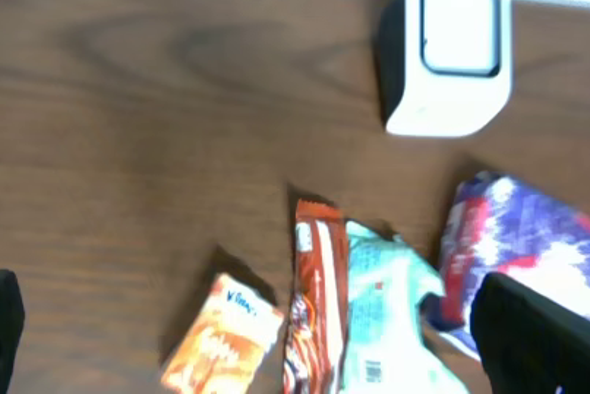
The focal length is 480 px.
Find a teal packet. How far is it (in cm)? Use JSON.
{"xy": [391, 365], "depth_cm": 29.8}
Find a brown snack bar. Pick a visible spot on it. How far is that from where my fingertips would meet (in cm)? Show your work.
Where the fingertips would meet: pixel (239, 299), depth ≈ 9.5 cm
Brown snack bar: pixel (316, 337), depth ≈ 30.9 cm
Forward = object depth − fingertip depth = 30.9 − 9.5 = 21.4 cm
Right of the fingertips ≈ 4.8 cm
Down from the fingertips ≈ 10.1 cm
Total distance = √(forward² + right² + down²) = √(21.4² + 4.8² + 10.1²) = 24.1 cm
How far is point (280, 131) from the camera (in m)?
0.389
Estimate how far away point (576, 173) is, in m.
0.427
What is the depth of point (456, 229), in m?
0.355
